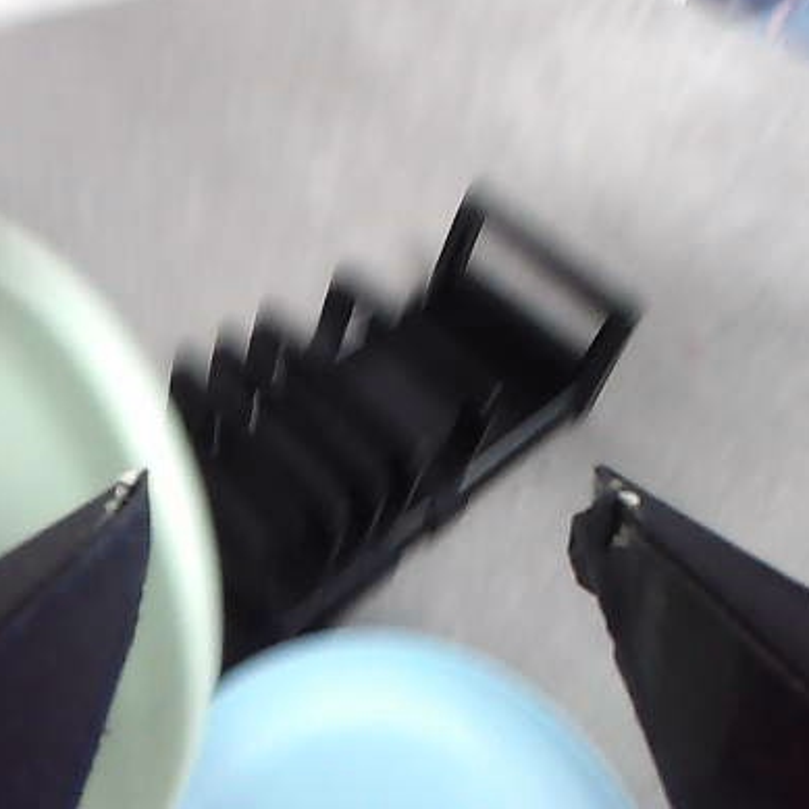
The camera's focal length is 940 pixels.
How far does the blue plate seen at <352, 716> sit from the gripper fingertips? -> That's about 30 cm.
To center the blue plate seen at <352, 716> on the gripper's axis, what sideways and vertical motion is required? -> Go 1 cm left and 22 cm down.
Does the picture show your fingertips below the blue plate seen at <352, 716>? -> No.
